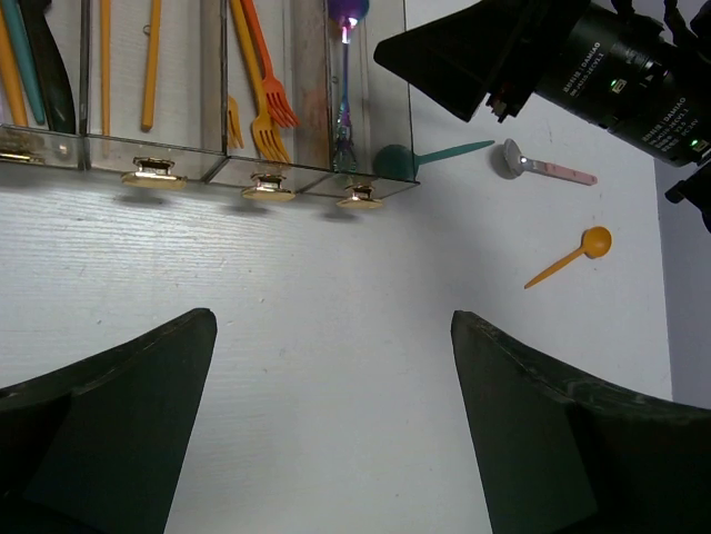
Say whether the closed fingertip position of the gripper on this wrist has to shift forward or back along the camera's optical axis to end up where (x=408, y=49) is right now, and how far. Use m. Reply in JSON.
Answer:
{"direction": "forward", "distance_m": 0.125}

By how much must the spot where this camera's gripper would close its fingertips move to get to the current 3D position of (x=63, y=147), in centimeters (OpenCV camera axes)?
(-15.8, -8.8, 9.9)

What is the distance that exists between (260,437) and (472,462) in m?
0.235

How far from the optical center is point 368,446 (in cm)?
38.7

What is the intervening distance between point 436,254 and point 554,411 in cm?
37.7

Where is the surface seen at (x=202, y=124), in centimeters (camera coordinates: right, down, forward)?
(-11.1, -11.3, 33.3)

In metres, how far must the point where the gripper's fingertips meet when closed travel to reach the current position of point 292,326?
0.216

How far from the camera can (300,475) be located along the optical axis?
13.86 inches

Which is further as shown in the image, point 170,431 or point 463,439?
point 463,439

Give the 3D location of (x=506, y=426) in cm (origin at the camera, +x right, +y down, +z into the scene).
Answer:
(3.6, 3.5, 9.9)

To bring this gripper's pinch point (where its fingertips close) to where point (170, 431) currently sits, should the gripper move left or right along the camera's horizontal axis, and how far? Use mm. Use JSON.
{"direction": "left", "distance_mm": 42}

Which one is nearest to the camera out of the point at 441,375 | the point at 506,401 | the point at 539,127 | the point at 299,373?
the point at 506,401

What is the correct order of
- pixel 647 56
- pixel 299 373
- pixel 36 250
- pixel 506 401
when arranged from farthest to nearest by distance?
pixel 299 373
pixel 36 250
pixel 647 56
pixel 506 401

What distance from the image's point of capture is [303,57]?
361mm

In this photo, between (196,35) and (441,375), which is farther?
(441,375)

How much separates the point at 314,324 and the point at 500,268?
0.240 m

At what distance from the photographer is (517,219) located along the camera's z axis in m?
0.515

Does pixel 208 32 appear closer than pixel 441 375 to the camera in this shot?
Yes

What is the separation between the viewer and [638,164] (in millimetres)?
676

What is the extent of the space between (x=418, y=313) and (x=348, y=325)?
0.263 feet

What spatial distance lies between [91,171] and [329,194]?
179 mm

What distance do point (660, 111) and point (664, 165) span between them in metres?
0.624

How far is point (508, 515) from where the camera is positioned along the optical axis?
98 mm

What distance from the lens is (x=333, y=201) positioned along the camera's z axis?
1.279 ft

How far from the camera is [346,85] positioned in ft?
1.339

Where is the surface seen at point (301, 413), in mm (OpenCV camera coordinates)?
(-37, 116, 357)

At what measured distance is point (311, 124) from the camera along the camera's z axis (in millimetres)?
352
